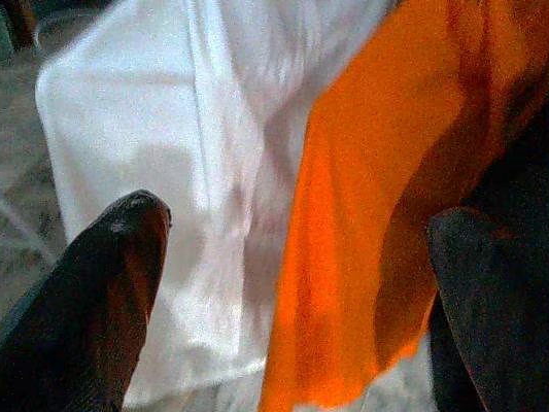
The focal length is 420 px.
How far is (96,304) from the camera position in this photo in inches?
2.46

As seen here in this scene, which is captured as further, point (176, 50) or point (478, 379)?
point (176, 50)

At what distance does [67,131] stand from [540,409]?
0.33 metres

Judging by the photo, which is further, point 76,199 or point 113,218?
point 76,199

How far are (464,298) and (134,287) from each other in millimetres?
65

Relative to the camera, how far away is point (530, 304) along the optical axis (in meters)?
0.07

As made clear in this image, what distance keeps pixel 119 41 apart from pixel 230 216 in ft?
0.64

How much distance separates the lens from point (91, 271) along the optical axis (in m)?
0.07

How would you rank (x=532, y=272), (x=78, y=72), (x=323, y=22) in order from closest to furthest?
(x=532, y=272)
(x=78, y=72)
(x=323, y=22)

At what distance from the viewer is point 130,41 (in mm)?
306

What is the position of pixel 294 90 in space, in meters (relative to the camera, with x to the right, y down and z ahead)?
(0.018, -0.110, 0.397)

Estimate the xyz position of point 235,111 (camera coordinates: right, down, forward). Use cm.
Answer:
(-3.5, -8.3, 36.5)

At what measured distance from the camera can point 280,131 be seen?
40.7 centimetres

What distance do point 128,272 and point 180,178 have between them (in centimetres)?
31.9

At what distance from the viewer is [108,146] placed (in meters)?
0.34

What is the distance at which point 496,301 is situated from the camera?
0.08 meters

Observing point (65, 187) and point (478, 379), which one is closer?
point (478, 379)

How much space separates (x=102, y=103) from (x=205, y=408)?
624mm

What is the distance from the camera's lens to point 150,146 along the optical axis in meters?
0.35

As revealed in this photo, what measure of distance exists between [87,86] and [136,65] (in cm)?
4.0

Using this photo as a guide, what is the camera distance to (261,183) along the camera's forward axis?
42.7 cm

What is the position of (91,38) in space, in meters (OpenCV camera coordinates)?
(-0.130, -0.119, 0.292)

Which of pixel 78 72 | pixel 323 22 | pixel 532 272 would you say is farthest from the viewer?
pixel 323 22
